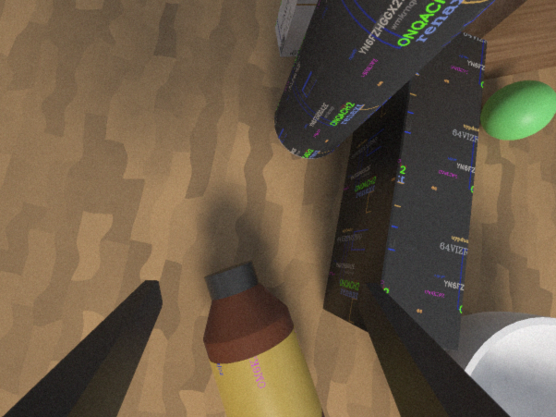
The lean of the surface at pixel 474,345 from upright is 0 degrees.
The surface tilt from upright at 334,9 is 0 degrees.
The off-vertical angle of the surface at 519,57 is 0 degrees.
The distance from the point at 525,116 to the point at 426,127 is 11.5 cm.
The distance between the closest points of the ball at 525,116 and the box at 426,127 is 5.3 cm.
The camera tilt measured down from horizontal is 74 degrees.
